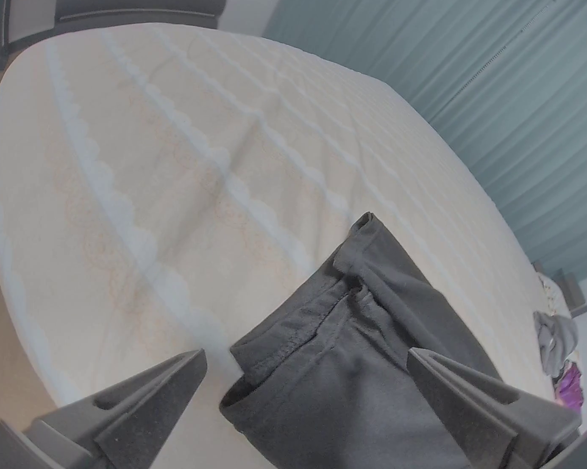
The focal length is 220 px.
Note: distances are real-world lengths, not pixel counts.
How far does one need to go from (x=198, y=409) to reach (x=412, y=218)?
0.956 feet

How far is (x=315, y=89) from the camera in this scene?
355 millimetres

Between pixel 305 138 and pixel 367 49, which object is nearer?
pixel 305 138

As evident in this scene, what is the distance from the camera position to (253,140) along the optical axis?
192mm

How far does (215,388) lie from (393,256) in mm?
167

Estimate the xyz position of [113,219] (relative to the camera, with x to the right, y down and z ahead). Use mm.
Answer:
(-101, -10, 104)

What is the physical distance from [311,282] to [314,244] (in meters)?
0.033

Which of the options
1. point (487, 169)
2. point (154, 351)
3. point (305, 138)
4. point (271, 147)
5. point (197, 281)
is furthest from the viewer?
point (487, 169)

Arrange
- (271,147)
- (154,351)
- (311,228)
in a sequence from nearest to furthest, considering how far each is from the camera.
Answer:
(154,351), (311,228), (271,147)

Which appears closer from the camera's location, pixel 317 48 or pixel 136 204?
pixel 136 204

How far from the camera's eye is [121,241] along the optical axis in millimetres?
101

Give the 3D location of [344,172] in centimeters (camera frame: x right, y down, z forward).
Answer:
(5.6, -6.9, 23.7)

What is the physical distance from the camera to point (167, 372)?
65 millimetres

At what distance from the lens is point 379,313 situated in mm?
146

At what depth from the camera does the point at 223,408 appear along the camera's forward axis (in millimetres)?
82

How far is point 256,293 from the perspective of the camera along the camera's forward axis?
0.123m

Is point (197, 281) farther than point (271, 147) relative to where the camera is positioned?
No

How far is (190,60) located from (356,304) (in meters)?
0.344

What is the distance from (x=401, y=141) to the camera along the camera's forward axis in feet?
1.427

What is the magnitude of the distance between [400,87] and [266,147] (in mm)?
1562

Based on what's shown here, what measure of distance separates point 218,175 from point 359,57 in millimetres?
1767

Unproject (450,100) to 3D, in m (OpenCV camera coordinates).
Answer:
(0.960, -0.858, 1.056)

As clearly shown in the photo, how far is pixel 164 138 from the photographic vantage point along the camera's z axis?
0.148 m
